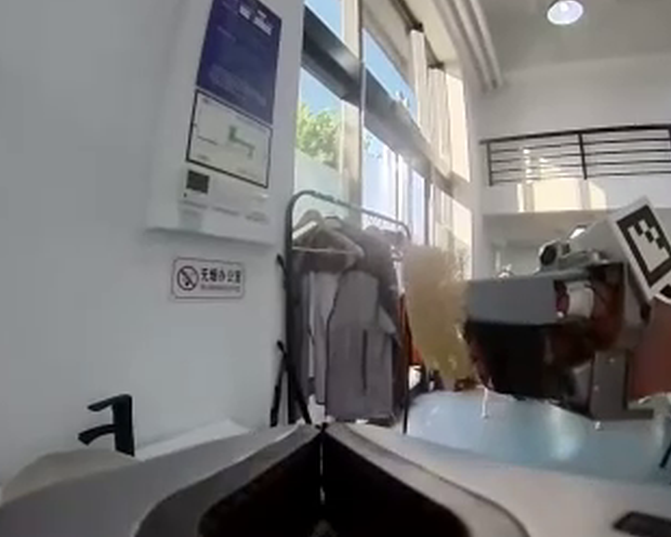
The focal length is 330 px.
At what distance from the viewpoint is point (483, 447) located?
201.6 cm

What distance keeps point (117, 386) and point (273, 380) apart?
538 millimetres

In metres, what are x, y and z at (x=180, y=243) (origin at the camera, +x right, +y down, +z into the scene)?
(-0.404, -0.065, 0.801)

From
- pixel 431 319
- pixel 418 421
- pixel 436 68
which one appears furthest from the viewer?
pixel 436 68

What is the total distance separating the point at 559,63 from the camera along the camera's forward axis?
397.1cm

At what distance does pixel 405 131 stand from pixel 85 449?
2.898 metres

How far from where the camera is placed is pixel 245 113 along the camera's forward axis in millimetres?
920

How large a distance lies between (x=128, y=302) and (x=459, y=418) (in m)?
2.615

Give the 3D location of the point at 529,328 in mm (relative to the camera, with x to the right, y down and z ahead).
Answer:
(129, 40, 201)

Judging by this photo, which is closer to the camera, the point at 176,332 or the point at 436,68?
the point at 176,332

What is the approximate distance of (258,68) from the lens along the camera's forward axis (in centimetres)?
95.5

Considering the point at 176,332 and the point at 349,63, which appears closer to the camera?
the point at 176,332

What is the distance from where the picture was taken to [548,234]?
502.0cm

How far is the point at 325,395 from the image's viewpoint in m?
1.217

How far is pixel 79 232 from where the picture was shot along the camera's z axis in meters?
0.583

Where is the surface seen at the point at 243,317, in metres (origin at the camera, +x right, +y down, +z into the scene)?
(-0.284, 0.152, 0.981)

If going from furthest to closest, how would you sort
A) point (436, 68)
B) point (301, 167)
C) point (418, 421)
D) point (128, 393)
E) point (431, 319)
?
point (436, 68) > point (418, 421) > point (301, 167) > point (128, 393) > point (431, 319)

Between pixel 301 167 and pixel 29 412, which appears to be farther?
pixel 301 167

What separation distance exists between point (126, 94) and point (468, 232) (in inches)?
154.08

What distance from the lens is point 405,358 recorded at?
1.190m

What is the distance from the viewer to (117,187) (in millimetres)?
652

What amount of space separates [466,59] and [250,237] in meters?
4.649

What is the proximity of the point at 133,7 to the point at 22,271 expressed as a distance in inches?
27.53
